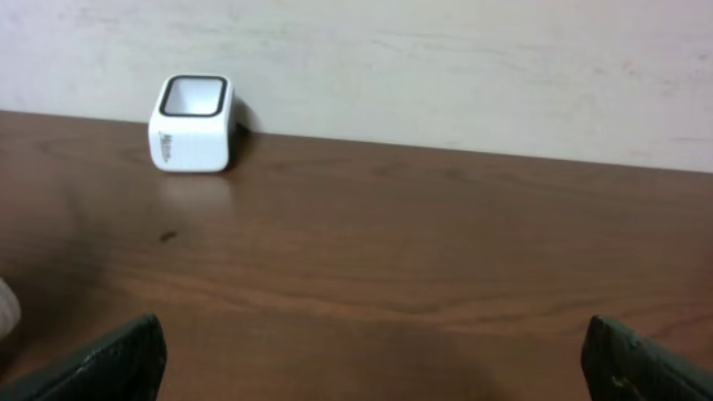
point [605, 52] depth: 52.2 cm
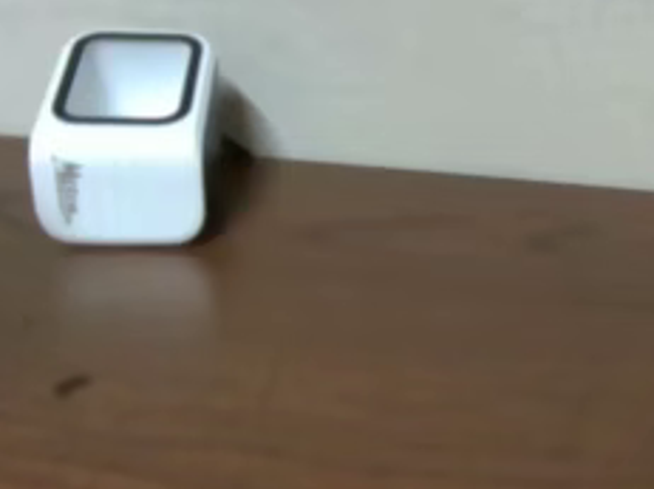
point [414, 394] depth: 40.3 cm
